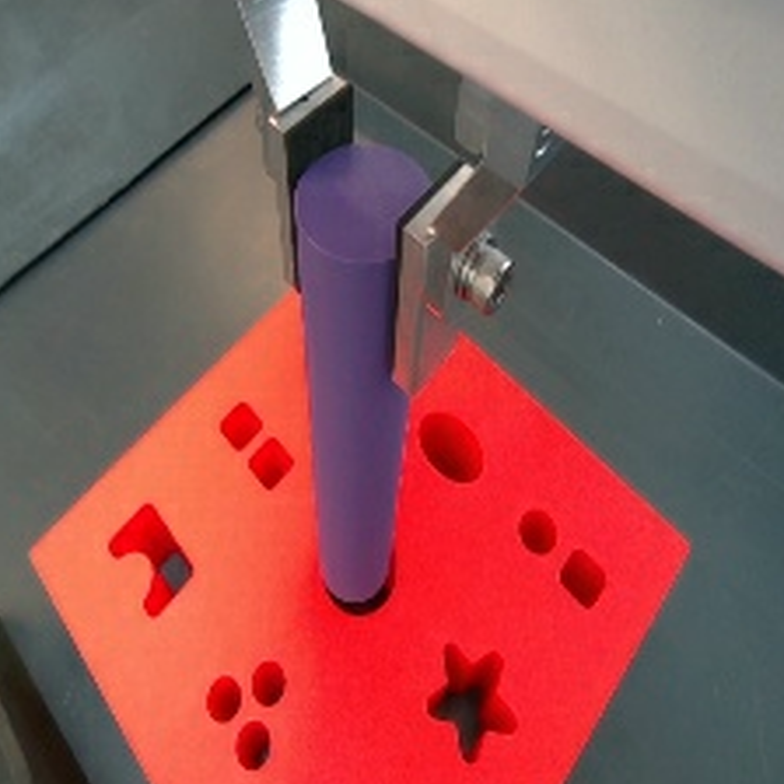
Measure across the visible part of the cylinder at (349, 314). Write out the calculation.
Actual span ≈ 14.0 cm
Opposite edges: (324, 577), (366, 145)
Span in pixels = √((366 - 324)² + (577 - 145)²) = 434 px
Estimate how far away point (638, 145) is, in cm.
7.0
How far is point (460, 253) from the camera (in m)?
0.111
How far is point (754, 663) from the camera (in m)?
0.283
